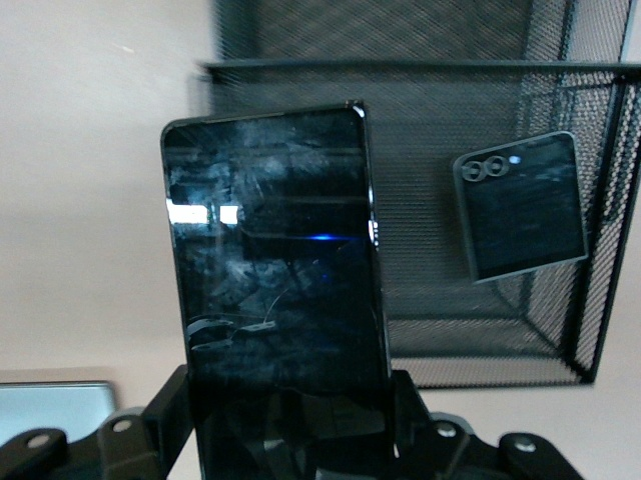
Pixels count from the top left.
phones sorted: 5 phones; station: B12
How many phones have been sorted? 5 phones
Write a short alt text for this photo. A gripper holds a smudged black phone beside a black mesh basket with a smaller phone in it.
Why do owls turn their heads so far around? Their eyes are fixed in their sockets, so they have to turn their heads to look around.
Where along the depth axis is the long black phone near 274,290, counting from the camera, in inches? Reply in plain English. 5.6 inches.
Which lies at a shorter distance from the camera: the small black phone near 526,206 or the point at 270,197? Reply in plain English. It's the point at 270,197.
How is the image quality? A bit soft and grainy, with bright reflections
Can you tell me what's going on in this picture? A black gripper is holding a long, dark phone over a pale surface, next to black mesh storage with a small two-lens phone inside.
